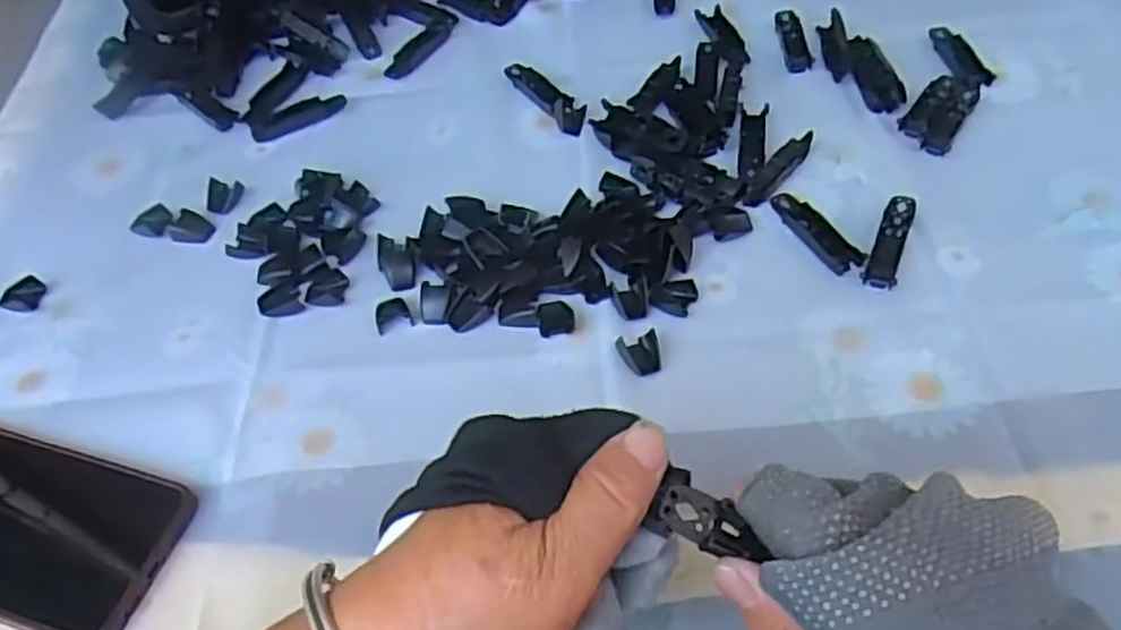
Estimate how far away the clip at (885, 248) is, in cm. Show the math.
Edge pixels: (906, 196), (876, 288)
Actual size ≈ 5.2 cm
Size in the image = √((906 − 876)² + (288 − 196)²) = 97 px
Focal length ≈ 840 px
Depth = focal length × actual size / size in the image = 840 × 5.2 / 97 = 45.0 cm
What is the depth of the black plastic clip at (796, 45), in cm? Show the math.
Edge pixels: (781, 10), (802, 72)
Actual size ≈ 4.4 cm
Size in the image = √((802 − 781)² + (72 − 10)²) = 65 px
Depth = focal length × actual size / size in the image = 840 × 4.4 / 65 = 56.9 cm
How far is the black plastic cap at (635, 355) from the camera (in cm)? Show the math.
Edge pixels: (641, 335), (651, 374)
Actual size ≈ 2.0 cm
Size in the image = √((651 − 641)² + (374 − 335)²) = 40 px
Depth = focal length × actual size / size in the image = 840 × 2.0 / 40 = 42.0 cm
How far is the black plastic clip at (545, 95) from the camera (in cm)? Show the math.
Edge pixels: (504, 69), (583, 125)
Actual size ≈ 6.4 cm
Size in the image = √((583 − 504)² + (125 − 69)²) = 97 px
Depth = focal length × actual size / size in the image = 840 × 6.4 / 97 = 55.4 cm
